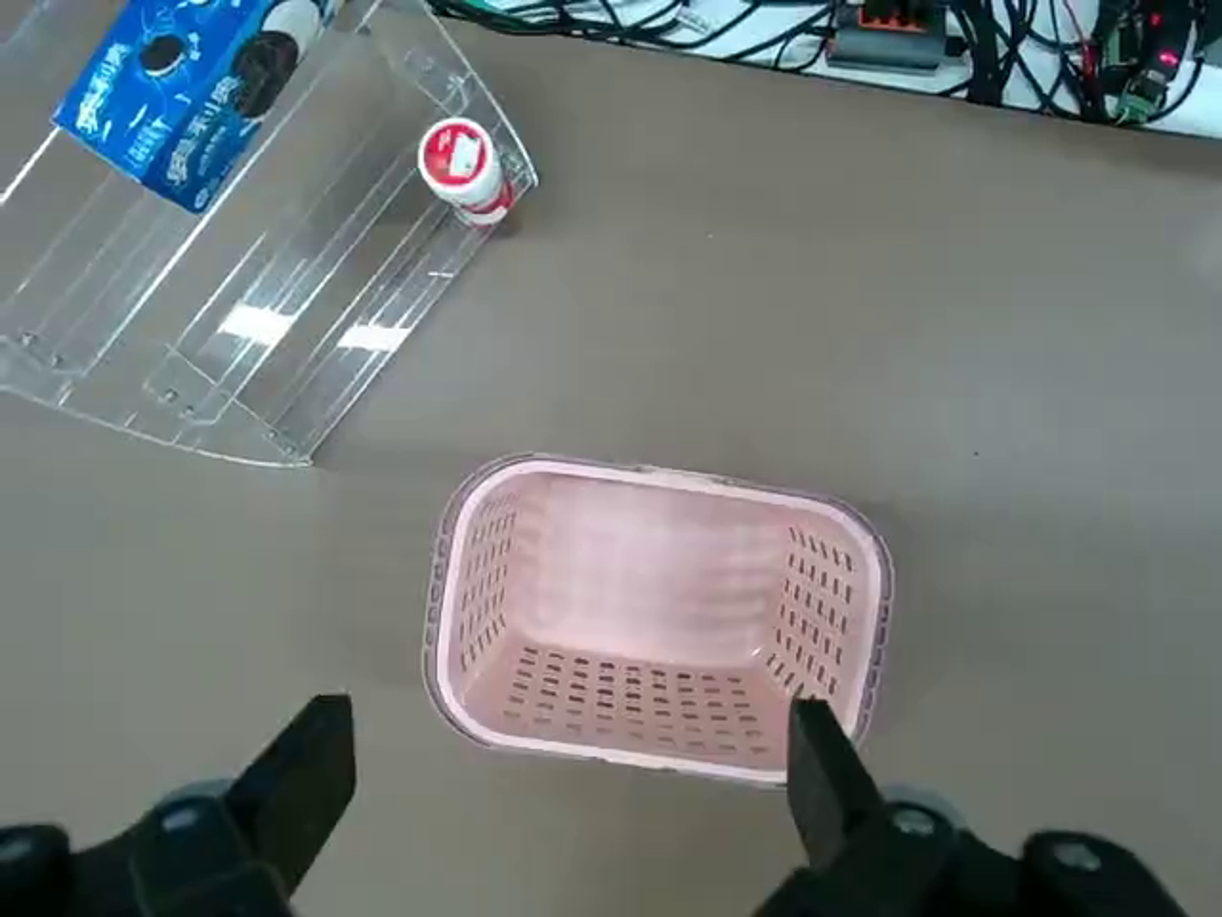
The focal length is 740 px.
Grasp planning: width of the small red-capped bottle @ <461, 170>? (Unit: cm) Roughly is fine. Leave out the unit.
5

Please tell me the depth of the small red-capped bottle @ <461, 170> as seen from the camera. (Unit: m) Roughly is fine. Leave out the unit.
0.52

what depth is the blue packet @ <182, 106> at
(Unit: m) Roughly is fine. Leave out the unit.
0.38

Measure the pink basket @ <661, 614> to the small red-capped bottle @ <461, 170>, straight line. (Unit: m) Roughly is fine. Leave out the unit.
0.39

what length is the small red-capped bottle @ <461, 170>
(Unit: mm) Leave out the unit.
89

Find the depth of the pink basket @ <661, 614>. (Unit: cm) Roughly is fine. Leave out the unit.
66

